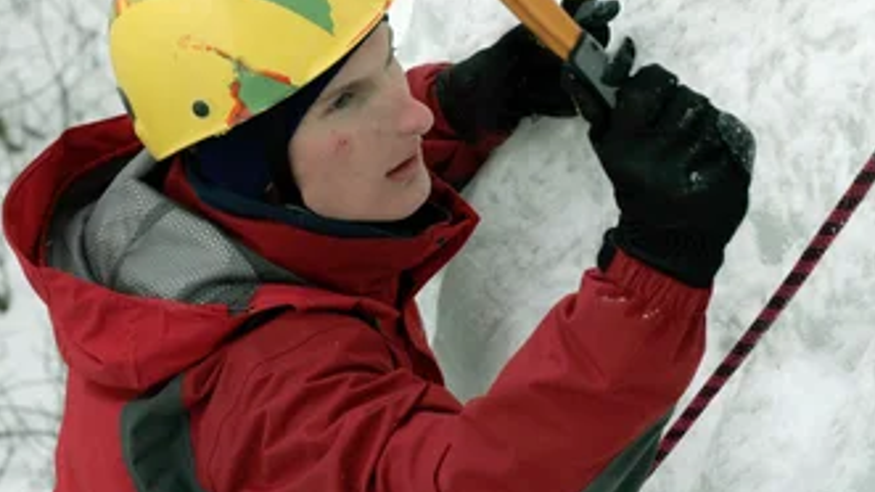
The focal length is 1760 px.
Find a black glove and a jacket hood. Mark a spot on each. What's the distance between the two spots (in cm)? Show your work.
Black glove: at (672, 173), depth ≈ 147.0 cm
Jacket hood: at (189, 255), depth ≈ 170.8 cm
Offset across the image ≈ 44.2 cm
Depth offset = 170.8 - 147.0 = 23.8 cm
Straight-line distance = sqrt(offset across the image^2 + depth offset^2) = sqrt(44.2^2 + 23.8^2) = 50.2 cm
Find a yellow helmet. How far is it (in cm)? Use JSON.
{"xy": [236, 19], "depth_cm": 171.4}
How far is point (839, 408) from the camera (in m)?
1.56
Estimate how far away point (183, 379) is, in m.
1.64
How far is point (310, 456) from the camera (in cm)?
152.5
